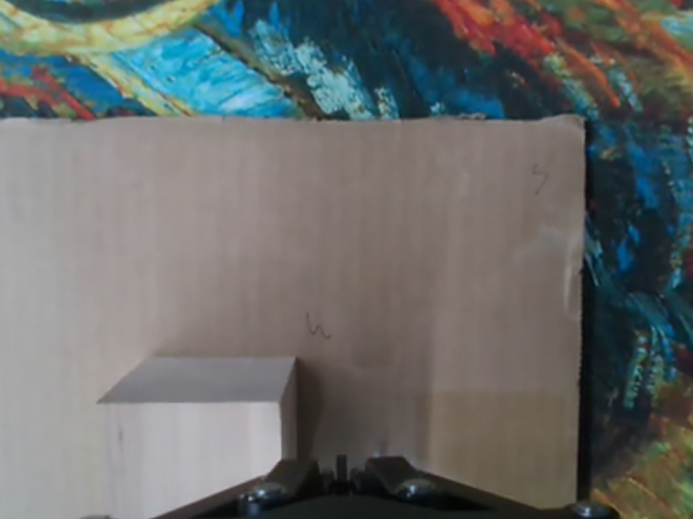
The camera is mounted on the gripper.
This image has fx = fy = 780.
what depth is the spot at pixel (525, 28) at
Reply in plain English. I'd estimate 29.0 cm.
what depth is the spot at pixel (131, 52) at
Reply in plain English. I'd estimate 29.4 cm.
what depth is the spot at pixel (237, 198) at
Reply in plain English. I'd estimate 29.6 cm.
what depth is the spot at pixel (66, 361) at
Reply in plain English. I'd estimate 30.4 cm.
